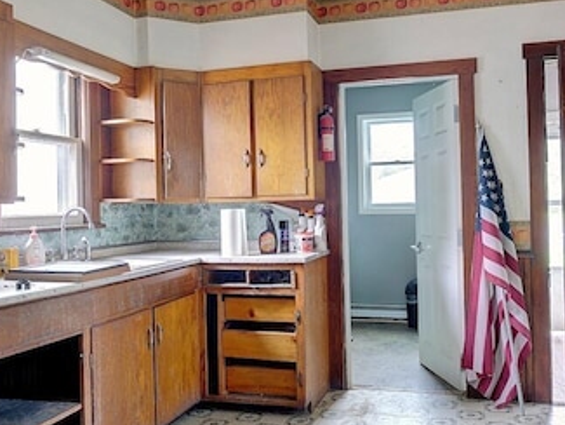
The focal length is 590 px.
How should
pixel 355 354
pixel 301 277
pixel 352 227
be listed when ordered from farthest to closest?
pixel 352 227, pixel 355 354, pixel 301 277

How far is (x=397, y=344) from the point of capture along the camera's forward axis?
5243 mm

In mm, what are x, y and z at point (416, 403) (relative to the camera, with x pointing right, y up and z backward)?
(832, -1181, -3695)

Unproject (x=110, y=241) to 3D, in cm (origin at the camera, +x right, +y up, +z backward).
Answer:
(-109, -18, -374)

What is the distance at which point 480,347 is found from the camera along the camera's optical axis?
362 centimetres

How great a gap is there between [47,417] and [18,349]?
1.20 ft

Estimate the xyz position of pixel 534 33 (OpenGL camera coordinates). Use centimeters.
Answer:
(158, 112, -368)

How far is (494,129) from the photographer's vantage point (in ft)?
12.3

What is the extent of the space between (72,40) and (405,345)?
143 inches

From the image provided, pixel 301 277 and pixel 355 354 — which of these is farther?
pixel 355 354

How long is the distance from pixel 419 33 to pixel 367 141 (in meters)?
2.28

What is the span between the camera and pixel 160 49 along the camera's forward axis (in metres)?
3.82

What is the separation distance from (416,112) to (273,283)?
6.23 ft

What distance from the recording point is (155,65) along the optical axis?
12.4 ft

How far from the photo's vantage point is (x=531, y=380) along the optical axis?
12.1 ft

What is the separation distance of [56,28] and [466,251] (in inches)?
109

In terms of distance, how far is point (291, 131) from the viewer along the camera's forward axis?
148 inches

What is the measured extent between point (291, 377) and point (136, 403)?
985mm

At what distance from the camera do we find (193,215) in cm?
422

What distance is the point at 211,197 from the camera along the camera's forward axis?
3911 millimetres

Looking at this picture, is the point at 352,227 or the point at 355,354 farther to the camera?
the point at 352,227

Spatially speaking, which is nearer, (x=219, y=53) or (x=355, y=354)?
(x=219, y=53)

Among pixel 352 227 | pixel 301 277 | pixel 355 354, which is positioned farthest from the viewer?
pixel 352 227
